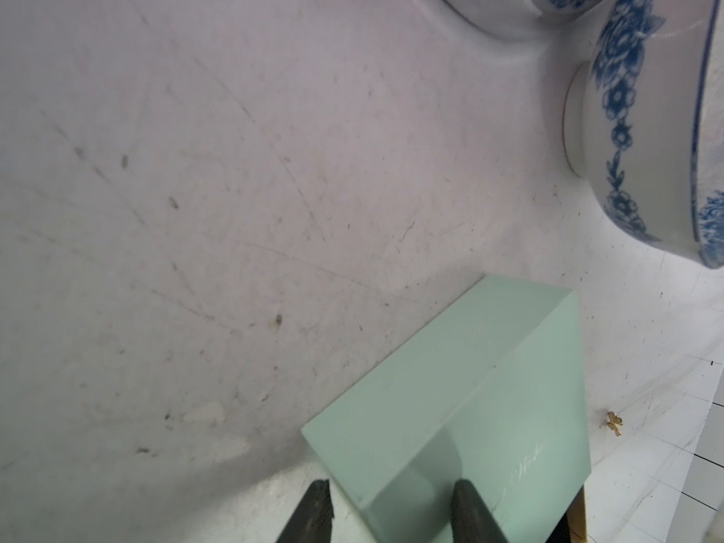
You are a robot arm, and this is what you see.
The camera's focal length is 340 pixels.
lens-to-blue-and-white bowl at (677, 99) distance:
4in
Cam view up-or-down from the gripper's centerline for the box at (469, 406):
up
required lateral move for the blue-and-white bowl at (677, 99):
right
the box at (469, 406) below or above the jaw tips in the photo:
above
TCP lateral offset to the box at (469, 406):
right 1in
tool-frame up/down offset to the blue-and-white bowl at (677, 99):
up 4in
